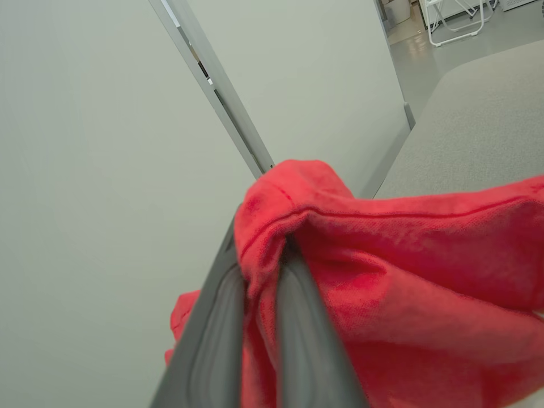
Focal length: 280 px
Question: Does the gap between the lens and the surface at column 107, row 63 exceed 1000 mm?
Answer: No.

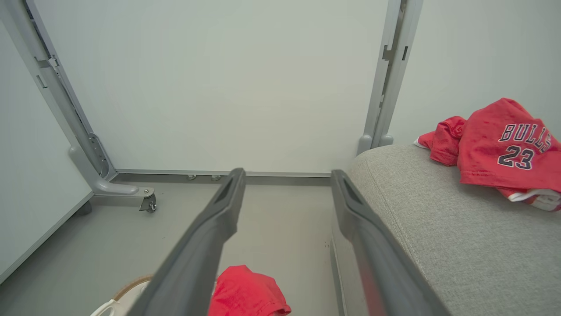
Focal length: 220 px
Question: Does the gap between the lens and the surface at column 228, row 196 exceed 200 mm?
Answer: No.

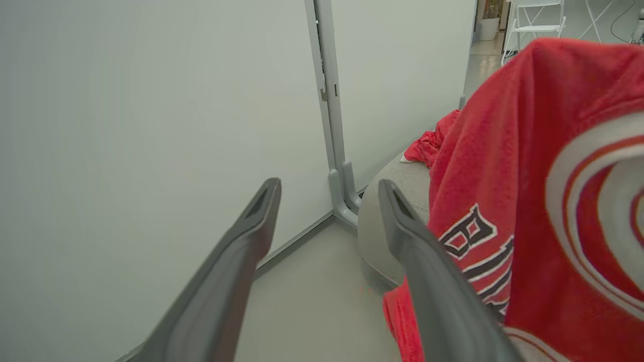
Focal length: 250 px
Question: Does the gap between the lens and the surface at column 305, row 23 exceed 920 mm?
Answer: No.

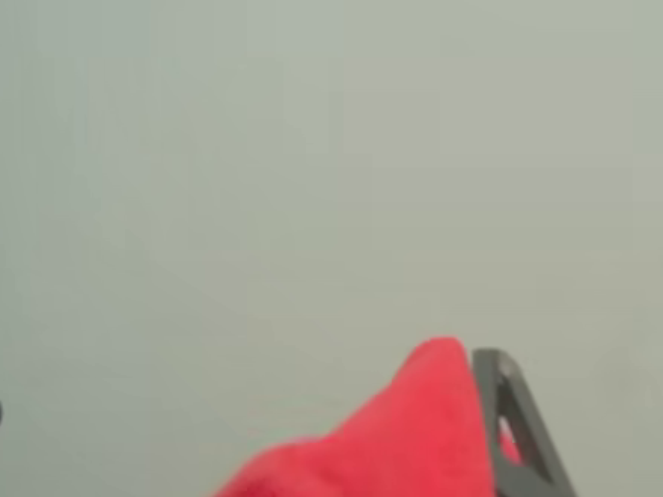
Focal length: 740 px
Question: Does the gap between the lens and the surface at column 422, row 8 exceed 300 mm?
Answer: Yes.

